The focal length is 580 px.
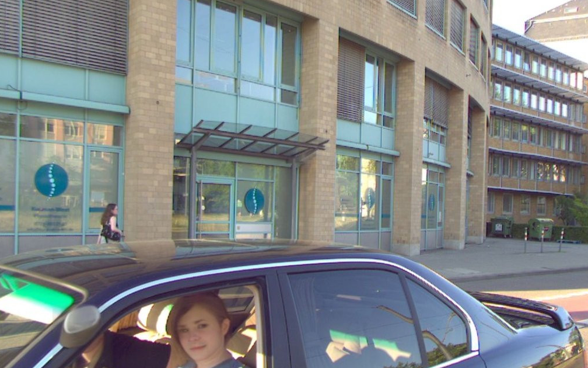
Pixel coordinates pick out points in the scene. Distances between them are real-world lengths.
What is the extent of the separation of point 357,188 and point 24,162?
1060 centimetres

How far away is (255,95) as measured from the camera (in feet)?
52.5

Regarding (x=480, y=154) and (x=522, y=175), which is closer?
(x=480, y=154)

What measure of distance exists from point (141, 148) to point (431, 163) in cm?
1433

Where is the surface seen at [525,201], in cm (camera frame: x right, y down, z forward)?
(2157, 154, 5363)

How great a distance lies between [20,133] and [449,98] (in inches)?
696

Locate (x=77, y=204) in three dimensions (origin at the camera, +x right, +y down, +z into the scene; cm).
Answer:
(-477, 43, 1281)

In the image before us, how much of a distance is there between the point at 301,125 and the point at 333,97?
1.22m

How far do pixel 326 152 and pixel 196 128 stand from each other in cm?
486

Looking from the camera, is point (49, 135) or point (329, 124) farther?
point (329, 124)

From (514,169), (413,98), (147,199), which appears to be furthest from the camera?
(514,169)

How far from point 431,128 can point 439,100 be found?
150cm

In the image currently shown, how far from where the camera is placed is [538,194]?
5300 cm

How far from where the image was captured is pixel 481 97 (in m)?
28.5

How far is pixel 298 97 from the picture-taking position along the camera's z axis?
17.1 metres

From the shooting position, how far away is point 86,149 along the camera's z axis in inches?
509

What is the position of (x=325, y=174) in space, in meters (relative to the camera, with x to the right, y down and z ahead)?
(0.94, -0.25, 16.85)

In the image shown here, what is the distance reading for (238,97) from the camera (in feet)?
51.1

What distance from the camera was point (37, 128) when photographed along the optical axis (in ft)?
49.5

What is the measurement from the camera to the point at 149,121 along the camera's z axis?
13.1m

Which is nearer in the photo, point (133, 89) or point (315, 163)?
point (133, 89)

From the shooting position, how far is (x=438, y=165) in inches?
975

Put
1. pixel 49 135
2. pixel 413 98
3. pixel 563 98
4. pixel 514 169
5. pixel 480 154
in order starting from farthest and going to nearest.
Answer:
pixel 563 98 > pixel 514 169 > pixel 480 154 > pixel 413 98 > pixel 49 135
